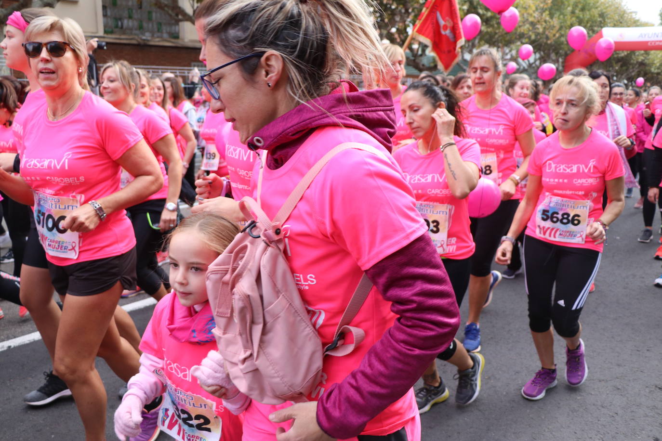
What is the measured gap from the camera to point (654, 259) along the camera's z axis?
7164 millimetres

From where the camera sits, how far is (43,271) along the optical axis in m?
3.12

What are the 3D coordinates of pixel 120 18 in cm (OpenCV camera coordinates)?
(-967, -932, 2592)

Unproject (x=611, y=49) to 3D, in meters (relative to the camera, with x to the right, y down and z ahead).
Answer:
(6.39, -3.90, 12.86)

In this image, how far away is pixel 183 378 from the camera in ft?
6.84

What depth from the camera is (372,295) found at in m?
1.39

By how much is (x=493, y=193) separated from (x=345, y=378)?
3.08 metres

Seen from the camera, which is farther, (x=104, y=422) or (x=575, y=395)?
(x=575, y=395)

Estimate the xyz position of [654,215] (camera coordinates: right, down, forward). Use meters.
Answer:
(4.65, -0.07, 8.11)

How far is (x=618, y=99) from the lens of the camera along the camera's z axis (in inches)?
381

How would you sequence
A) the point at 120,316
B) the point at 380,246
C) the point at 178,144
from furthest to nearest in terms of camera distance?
the point at 178,144 → the point at 120,316 → the point at 380,246

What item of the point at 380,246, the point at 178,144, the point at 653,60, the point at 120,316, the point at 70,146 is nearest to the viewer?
the point at 380,246

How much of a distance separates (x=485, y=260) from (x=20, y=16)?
3.59 m

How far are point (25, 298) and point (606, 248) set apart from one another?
7135 mm

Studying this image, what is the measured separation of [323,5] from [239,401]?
1126 millimetres

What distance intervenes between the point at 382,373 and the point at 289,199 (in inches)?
17.4

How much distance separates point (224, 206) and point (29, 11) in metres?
1.91

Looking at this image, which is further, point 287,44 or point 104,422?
point 104,422

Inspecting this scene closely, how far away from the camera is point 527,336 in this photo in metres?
4.77

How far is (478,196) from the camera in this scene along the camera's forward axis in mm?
4047

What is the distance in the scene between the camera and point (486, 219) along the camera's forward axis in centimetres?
470

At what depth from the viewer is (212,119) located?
6.81 metres

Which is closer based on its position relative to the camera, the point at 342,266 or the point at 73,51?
the point at 342,266
